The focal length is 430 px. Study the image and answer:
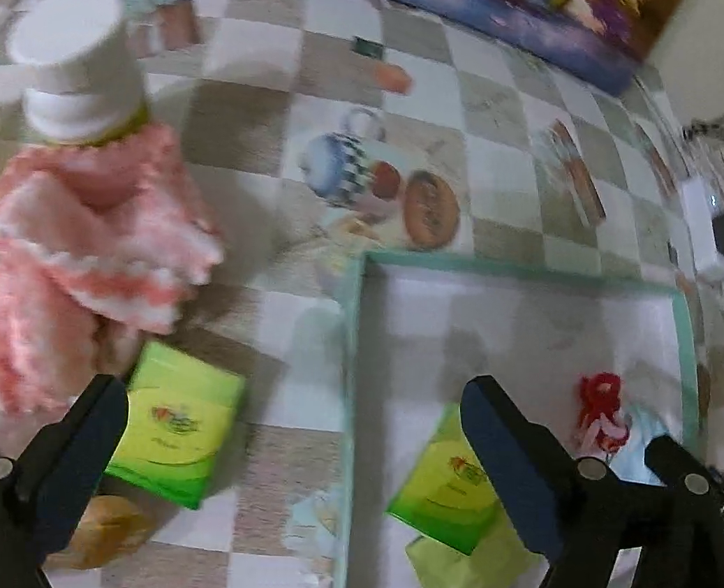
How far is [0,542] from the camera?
0.133 feet

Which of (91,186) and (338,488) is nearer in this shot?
(91,186)

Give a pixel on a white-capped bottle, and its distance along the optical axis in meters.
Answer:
(77, 59), 0.109 meters

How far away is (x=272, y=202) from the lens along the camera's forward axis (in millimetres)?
225

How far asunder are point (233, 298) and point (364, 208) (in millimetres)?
90

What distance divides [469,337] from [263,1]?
0.932ft

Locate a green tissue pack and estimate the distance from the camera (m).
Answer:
[177,430], 0.158 m

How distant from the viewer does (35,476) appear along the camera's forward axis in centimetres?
5.7

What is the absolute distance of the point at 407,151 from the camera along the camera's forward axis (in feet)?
0.862

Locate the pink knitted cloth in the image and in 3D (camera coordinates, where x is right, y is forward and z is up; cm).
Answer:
(70, 284), at (-10.4, 12.9, 0.2)

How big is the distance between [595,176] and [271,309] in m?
0.294

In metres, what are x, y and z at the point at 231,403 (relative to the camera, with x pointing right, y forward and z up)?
(-0.054, 0.171, -0.047)

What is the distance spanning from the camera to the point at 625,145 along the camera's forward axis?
361 millimetres

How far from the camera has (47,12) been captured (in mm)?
107

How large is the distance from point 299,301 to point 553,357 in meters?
0.164

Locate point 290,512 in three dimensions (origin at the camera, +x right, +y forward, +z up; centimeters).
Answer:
(-3.0, 18.5, -10.5)

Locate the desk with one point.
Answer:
[264,75]

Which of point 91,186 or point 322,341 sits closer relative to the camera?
point 91,186

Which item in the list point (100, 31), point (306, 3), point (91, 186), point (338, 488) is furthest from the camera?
point (306, 3)

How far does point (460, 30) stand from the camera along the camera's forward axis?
329mm

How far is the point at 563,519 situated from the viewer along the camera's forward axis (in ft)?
0.221
